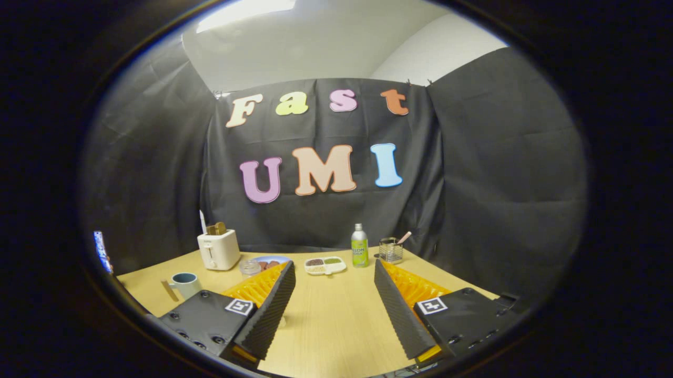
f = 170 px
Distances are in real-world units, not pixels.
Point (406, 143) to point (310, 181), how far?
0.671 m.
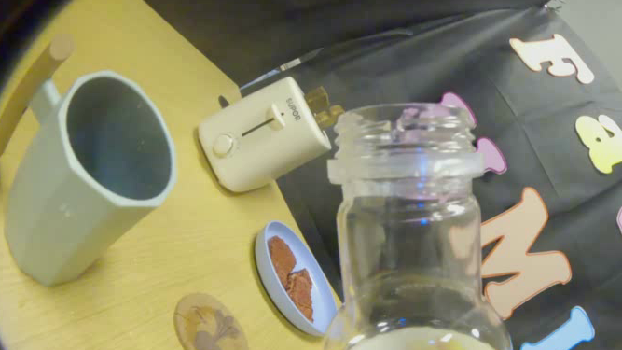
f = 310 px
Point (502, 33) to point (608, 113), how far?
0.613 m.
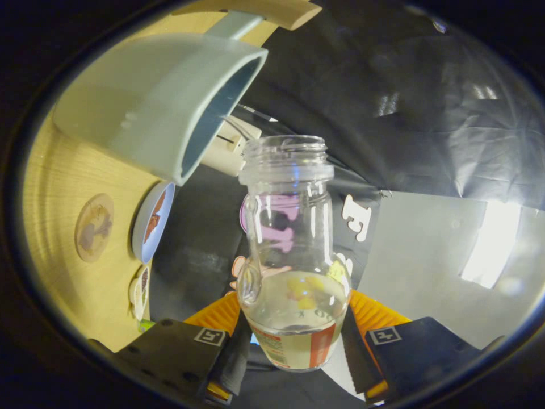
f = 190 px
Point (428, 308) to point (444, 126), how far?
1.623 m.
